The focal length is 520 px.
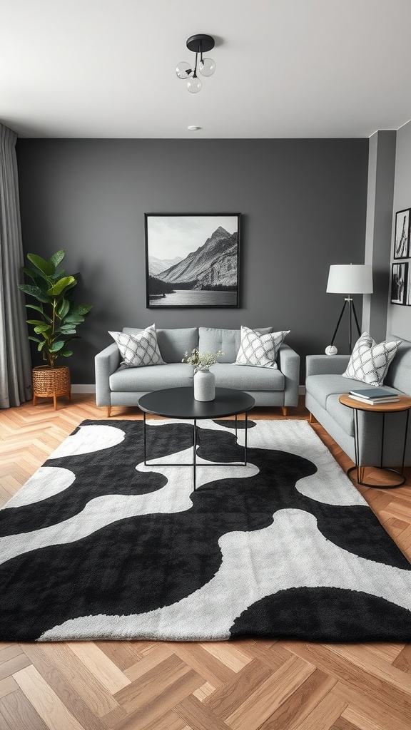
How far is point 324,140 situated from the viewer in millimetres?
5488

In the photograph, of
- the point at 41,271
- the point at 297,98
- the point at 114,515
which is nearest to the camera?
the point at 114,515

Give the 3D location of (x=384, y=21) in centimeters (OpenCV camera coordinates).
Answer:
(102, -195, 298)

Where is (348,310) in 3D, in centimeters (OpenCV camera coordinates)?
(156, -60, 573)

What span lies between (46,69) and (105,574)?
11.1 ft

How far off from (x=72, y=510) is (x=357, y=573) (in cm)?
155

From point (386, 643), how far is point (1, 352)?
431 cm

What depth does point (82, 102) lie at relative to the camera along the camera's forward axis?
4.35 m

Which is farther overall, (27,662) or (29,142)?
(29,142)

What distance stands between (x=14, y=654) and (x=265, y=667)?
35.5 inches

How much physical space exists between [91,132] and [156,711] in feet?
16.8

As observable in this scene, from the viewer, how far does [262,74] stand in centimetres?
376

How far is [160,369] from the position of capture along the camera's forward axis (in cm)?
501

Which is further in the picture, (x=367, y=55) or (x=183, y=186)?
(x=183, y=186)

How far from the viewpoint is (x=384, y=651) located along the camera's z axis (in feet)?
6.24

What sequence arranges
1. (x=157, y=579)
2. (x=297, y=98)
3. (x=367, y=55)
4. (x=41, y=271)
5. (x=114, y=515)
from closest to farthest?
(x=157, y=579), (x=114, y=515), (x=367, y=55), (x=297, y=98), (x=41, y=271)

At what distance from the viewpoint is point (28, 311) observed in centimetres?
578

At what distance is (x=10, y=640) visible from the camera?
1957mm

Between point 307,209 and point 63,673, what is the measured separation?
4.92 metres

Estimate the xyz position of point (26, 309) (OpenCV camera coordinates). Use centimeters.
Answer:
(-194, -60, 566)

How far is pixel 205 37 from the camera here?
3.16 m

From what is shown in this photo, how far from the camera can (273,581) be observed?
2271 millimetres
